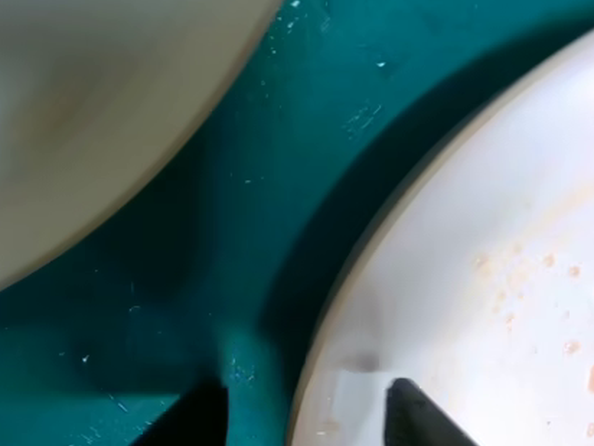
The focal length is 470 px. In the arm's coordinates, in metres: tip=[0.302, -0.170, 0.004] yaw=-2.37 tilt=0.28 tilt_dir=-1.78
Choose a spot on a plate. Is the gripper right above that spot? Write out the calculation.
Plate: at (18, 132)
Where the gripper would land: (297, 385)
Offset right in the picture: about -0.047 m
Offset up in the picture: about 0.053 m
Picture right, in the arm's axes = (cos(yaw), sin(yaw)) = (cos(-2.37), sin(-2.37)) = (-0.717, -0.697)
Picture up, in the arm's axes = (-sin(yaw), cos(yaw)) = (0.697, -0.717)
Move = offset right * picture right + offset up * picture up = -0.047 * (-0.717, -0.697) + 0.053 * (0.697, -0.717) = (0.071, -0.005) m
Target = tip + move = (0.302, -0.170) + (0.071, -0.005) = (0.373, -0.175) m
Length of the move = sqrt(0.071^2 + (-0.005)^2) = 0.071 m
Lined up (within 0.02 m)? 0.071 >= 0.02, so no
